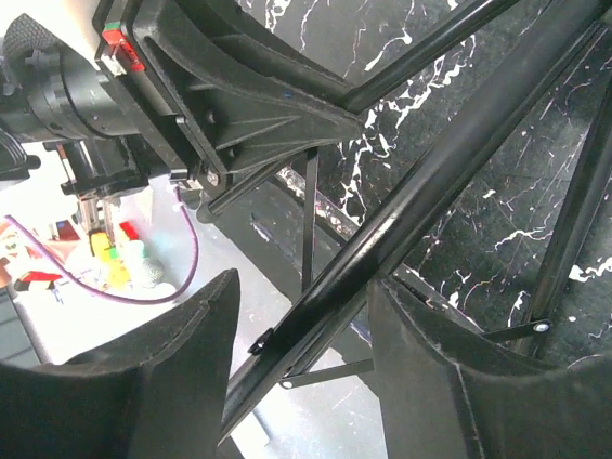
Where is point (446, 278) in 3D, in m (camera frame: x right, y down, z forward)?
(0.101, 0.035, 0.305)

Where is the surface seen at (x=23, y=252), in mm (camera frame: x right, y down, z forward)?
(-853, 70, 1272)

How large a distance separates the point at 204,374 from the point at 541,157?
21.3 cm

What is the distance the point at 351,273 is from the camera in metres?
0.137

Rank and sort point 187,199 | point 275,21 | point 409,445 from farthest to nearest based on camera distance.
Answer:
point 187,199
point 275,21
point 409,445

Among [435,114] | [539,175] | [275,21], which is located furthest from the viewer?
[275,21]

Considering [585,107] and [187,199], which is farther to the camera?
[187,199]

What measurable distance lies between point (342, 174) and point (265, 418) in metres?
0.457

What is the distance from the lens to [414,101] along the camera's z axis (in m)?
0.275

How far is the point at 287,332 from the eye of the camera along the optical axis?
0.478 ft

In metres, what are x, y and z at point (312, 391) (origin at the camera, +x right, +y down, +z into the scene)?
(0.008, 0.193, 0.509)

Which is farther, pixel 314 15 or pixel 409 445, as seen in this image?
pixel 314 15

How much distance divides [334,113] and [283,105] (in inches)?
1.06

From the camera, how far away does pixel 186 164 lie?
0.222 metres

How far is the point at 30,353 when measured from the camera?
2.227 metres

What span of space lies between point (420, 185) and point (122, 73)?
0.125 m

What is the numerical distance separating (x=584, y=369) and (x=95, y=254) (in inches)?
41.54

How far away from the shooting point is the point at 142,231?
2.558ft

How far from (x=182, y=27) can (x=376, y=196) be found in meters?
0.198

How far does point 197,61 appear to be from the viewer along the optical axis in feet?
0.575

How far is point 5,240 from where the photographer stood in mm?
1294

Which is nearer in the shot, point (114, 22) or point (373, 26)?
point (114, 22)

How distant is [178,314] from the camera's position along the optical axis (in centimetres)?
10.1
